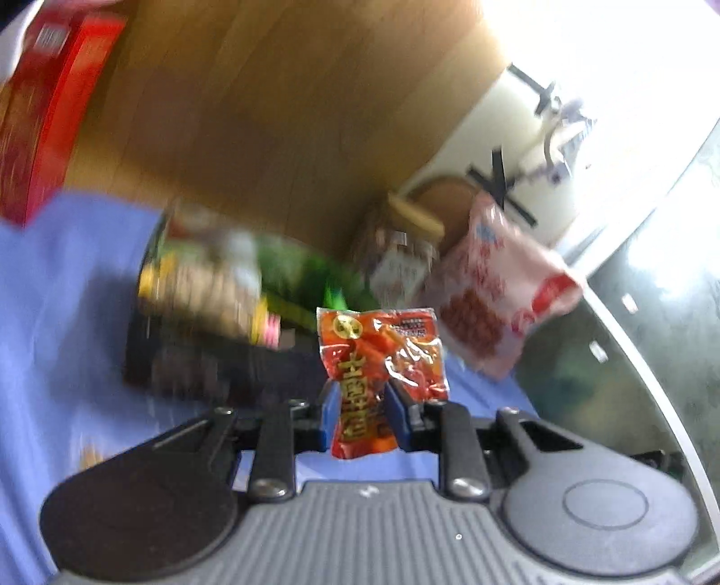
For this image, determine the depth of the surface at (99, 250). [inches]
8.8 inches
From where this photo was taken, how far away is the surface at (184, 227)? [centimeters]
25.4 centimeters
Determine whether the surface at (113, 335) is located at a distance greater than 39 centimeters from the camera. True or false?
False
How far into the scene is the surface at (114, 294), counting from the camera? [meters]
0.213 meters
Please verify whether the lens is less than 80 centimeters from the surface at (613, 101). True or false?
True
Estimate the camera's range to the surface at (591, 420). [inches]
20.8 inches
